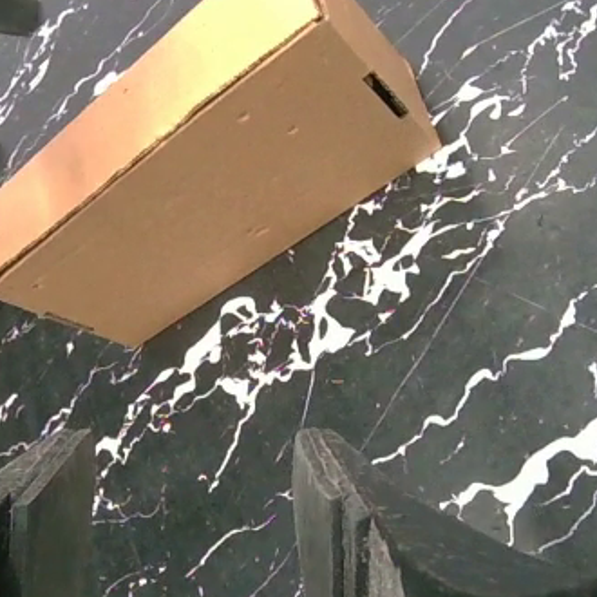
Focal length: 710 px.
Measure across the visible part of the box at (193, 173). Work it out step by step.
Real size ~ 10.0 cm
Endpoints: (117, 81), (266, 261)
Size in the image = sqrt((266 - 117)**2 + (261 - 81)**2) = 234 px
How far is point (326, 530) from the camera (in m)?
0.107
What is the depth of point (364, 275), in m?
0.296
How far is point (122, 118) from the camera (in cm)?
27.0
